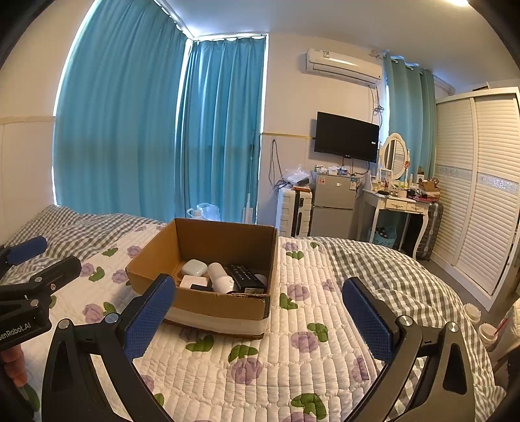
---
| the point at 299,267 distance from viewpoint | 445mm |
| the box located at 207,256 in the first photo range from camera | 434mm |
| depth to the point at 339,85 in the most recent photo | 1738mm |
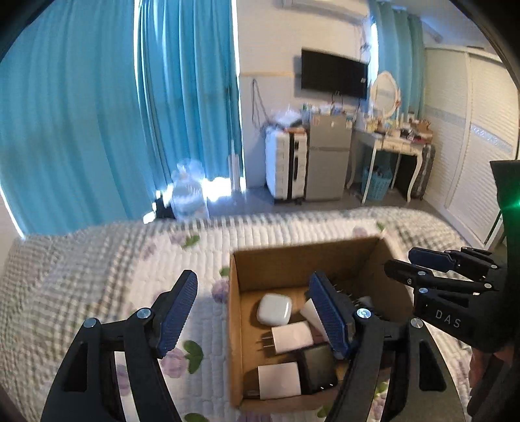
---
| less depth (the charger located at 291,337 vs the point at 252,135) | the charger located at 291,337 |
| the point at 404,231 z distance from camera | 376mm |
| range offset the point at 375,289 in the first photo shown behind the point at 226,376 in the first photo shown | 132mm |
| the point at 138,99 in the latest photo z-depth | 1346mm |
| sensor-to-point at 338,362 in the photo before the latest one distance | 195mm |
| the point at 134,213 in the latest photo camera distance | 1397mm |
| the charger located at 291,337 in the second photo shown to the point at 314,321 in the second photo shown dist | 37mm |
